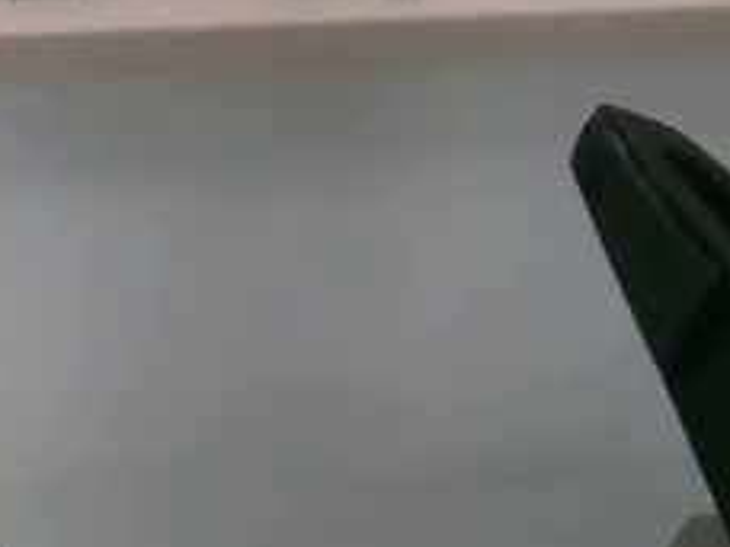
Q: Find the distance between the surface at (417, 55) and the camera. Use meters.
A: Approximately 0.343 m.
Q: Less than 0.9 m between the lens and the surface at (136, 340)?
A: yep
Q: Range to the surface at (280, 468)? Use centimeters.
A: It's 52.1 cm away.
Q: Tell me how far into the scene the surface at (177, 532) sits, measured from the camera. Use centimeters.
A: About 54.7 cm from the camera.
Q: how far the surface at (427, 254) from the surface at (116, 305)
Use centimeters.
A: Approximately 12.4 cm.
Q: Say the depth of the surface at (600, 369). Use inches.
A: The depth is 20.4 in.
